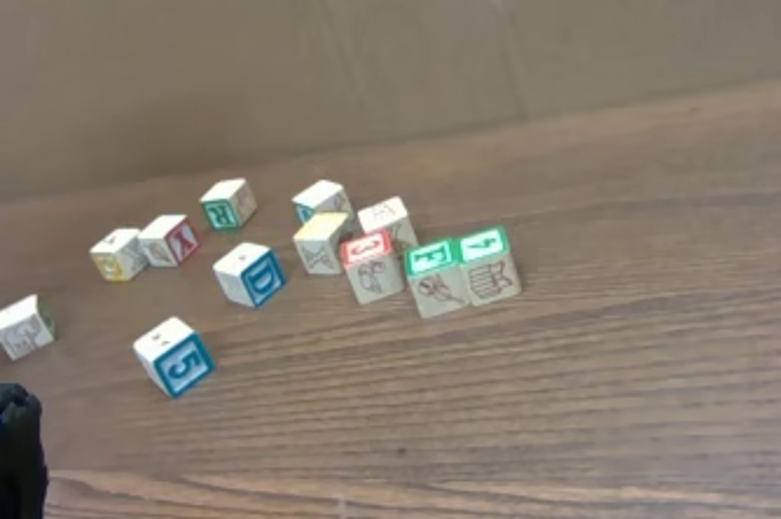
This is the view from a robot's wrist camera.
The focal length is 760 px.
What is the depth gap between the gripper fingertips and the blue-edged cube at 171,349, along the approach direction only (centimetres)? About 28.0 centimetres.
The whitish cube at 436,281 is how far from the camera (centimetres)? About 43.3 centimetres.
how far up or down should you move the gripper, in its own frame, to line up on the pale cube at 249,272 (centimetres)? 21.1 centimetres down.
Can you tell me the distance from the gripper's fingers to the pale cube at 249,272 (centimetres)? About 43.0 centimetres.
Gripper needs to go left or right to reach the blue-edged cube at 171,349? Left.
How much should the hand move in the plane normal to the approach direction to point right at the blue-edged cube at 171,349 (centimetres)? 15.7 centimetres to the left and 21.7 centimetres down.
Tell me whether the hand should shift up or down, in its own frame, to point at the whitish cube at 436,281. Down.
